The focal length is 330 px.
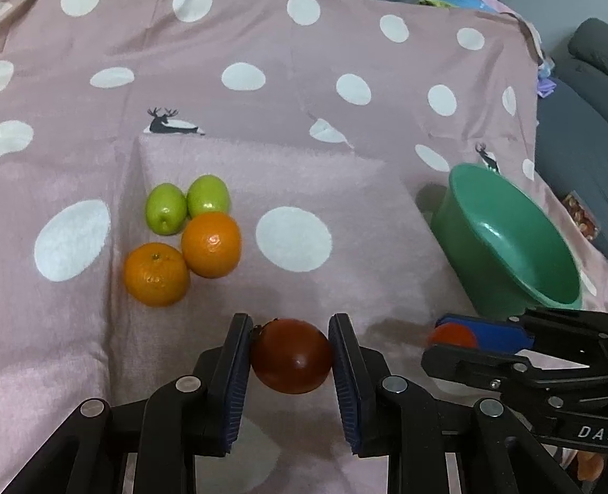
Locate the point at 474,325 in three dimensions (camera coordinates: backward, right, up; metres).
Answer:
(-0.160, 0.095, -0.044)

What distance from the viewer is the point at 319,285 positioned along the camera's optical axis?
260 mm

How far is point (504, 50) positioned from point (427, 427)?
0.804 metres

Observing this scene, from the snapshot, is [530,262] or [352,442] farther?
[530,262]

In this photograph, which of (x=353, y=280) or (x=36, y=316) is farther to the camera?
(x=353, y=280)

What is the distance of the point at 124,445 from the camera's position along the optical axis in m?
0.061

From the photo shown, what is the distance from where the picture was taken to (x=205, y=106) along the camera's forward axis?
1.242 feet

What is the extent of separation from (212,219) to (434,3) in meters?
0.807

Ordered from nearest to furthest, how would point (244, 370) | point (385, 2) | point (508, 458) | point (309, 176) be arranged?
point (508, 458) < point (244, 370) < point (309, 176) < point (385, 2)

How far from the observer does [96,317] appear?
0.155 metres

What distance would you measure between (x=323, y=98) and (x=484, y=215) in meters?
0.306

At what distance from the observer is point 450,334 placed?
0.152m

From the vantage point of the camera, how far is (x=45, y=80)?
0.307 metres

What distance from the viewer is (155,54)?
0.407 m

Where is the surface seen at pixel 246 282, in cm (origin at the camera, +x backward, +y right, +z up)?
(-24.2, -4.3, -2.7)

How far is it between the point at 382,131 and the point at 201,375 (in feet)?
1.607

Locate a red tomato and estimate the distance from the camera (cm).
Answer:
(291, 356), 10.2 cm

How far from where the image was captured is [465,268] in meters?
0.269
